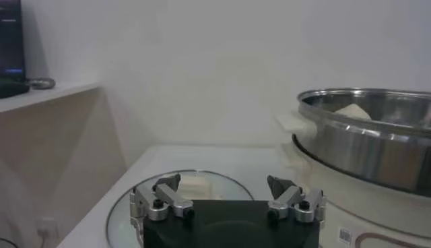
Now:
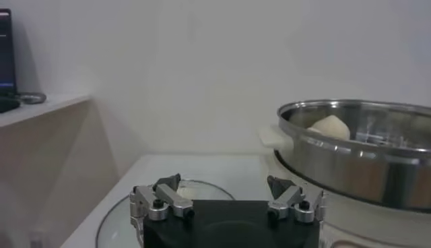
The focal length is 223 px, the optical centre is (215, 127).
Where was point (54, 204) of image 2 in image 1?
[61, 193]
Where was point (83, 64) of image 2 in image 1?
[93, 51]
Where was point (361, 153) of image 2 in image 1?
[393, 137]
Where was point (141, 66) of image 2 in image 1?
[151, 54]
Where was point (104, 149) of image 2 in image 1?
[112, 139]
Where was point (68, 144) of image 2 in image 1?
[76, 133]
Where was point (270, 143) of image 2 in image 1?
[291, 128]
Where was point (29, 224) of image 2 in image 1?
[37, 212]
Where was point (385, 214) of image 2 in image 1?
[419, 204]
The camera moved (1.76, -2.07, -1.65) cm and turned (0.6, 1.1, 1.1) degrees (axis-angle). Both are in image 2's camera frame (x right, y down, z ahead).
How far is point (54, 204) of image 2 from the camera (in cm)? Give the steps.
Same point in image 1: (61, 193)
Lens distortion: small
With the camera's turn undone = (61, 193) rotated by (-0.6, -1.1, -1.1) degrees = (55, 200)
Disparity in y = 200 - 204 = -4 px, too small to triangulate
Depth ≈ 84.6 cm
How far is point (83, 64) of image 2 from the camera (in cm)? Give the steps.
Same point in image 1: (93, 51)
Lens distortion: small
With the camera's turn undone = (93, 51) rotated by (-0.6, -1.1, -1.1) degrees = (86, 55)
Disparity in y = 55 - 64 = -9 px, too small to triangulate
Depth ≈ 69.1 cm
